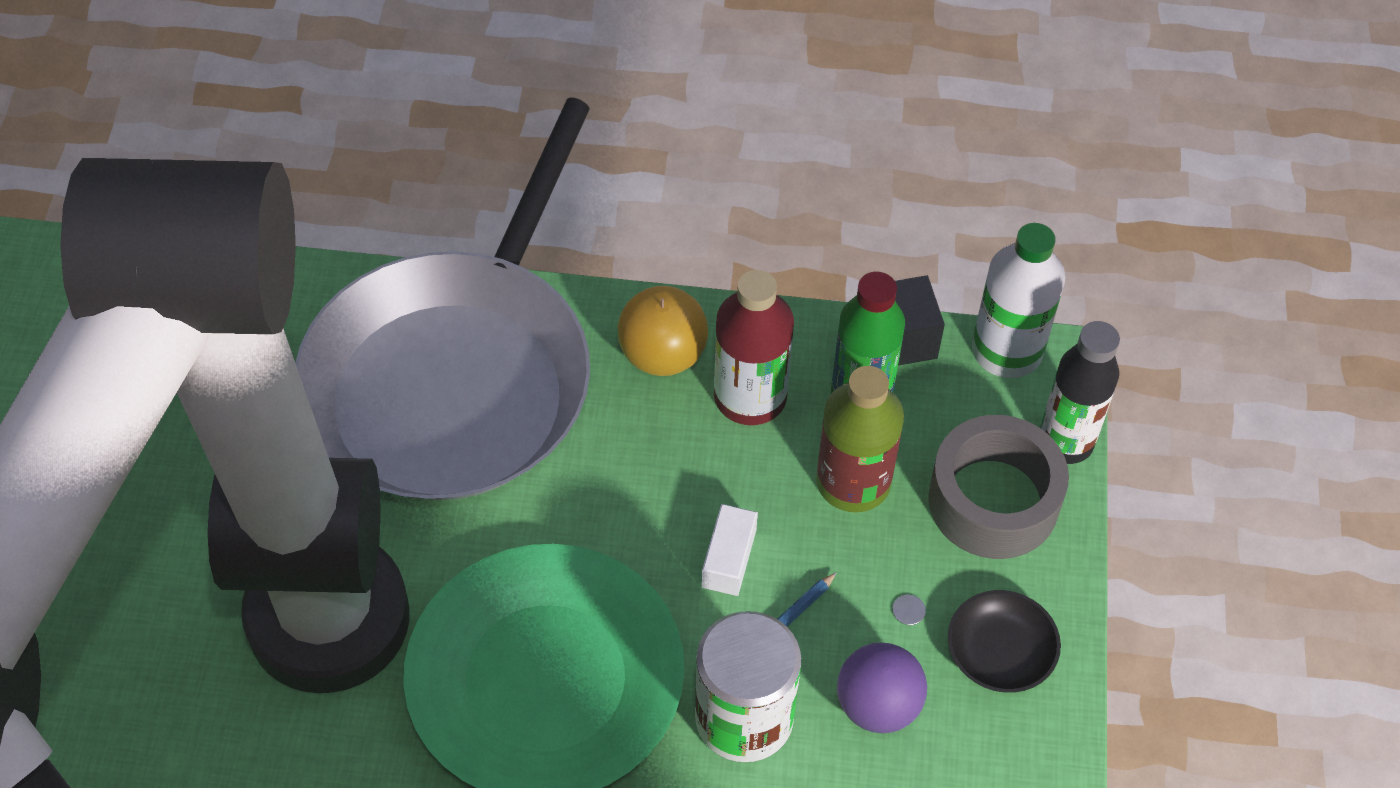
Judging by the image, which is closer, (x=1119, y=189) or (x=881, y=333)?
(x=881, y=333)

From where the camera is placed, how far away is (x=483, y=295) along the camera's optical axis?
5.409ft

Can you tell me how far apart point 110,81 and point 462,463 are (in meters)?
1.496

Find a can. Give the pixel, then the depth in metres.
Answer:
(746,685), 1.354 metres

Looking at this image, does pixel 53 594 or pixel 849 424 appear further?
pixel 849 424

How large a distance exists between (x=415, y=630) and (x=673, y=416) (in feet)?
0.932

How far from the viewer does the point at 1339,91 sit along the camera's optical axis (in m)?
2.830

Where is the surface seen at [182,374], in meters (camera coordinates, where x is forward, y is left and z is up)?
(1.058, 0.283, 0.011)

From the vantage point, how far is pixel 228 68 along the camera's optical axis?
2.828m

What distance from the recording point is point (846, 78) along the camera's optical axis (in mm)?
2832

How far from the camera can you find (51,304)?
165.6cm

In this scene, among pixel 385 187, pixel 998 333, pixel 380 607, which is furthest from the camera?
pixel 385 187

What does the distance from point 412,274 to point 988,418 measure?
1.630 feet

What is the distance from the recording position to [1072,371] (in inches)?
58.74

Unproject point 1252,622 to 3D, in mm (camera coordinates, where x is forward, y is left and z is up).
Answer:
(2363, -674, -279)

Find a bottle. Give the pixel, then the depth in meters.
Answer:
[1019,304], 1.540 meters

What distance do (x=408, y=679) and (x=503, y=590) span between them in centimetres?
10.4

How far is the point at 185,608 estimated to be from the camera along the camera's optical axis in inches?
59.16

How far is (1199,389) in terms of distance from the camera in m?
2.546
